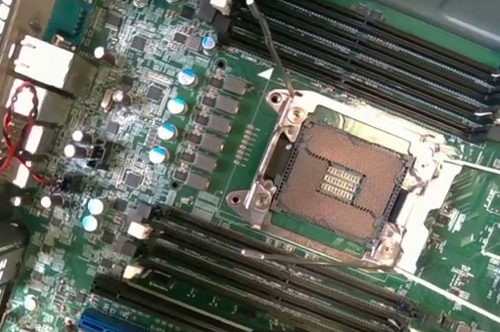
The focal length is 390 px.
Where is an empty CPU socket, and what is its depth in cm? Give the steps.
Position in the image: (340, 181)
Edge pixels: (287, 162), (394, 202)
Apparent span = √((394 − 287)² + (202 − 162)²) = 114 px
True span ≈ 5.9 cm
Distance from the camera = focal length × true span ÷ apparent span = 390 × 5.9 ÷ 114 = 20.2 cm
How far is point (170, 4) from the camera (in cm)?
19.6
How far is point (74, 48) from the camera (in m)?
0.196
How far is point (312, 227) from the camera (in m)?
0.203
